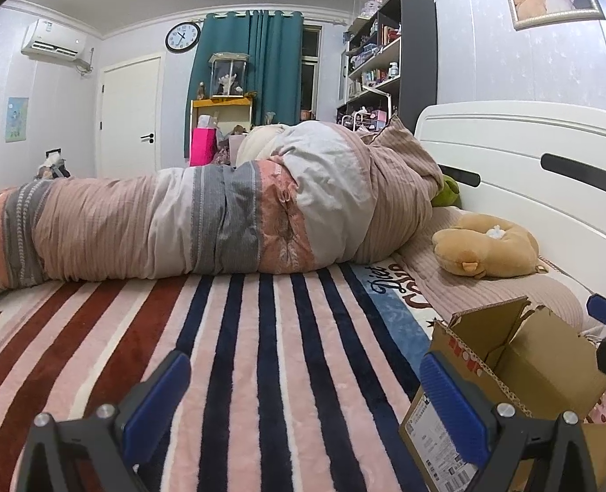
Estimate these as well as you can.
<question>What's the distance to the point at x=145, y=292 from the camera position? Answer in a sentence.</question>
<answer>I'd say 514 mm.</answer>
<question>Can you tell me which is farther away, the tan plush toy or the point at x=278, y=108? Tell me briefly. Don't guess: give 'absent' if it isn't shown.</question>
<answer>Farther: the point at x=278, y=108</answer>
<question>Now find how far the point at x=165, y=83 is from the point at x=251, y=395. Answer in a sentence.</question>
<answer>That's roughly 3318 mm.</answer>
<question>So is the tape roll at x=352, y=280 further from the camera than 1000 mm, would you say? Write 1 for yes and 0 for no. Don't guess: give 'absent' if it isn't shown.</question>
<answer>absent</answer>
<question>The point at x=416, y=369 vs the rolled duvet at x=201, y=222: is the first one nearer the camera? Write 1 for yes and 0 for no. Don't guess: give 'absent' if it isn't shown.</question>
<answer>1</answer>
